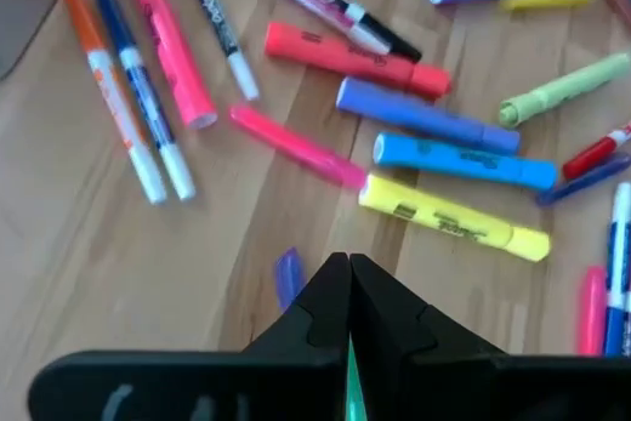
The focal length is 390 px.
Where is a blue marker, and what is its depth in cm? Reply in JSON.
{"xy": [149, 104], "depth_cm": 21.1}
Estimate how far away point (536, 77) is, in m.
0.286
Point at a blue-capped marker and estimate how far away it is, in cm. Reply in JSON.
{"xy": [405, 152], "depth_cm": 23.1}
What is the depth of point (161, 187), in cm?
20.5
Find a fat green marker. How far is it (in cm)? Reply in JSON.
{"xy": [524, 106], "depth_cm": 25.8}
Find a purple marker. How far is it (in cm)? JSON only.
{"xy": [365, 98], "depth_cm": 23.5}
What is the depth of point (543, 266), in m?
0.249
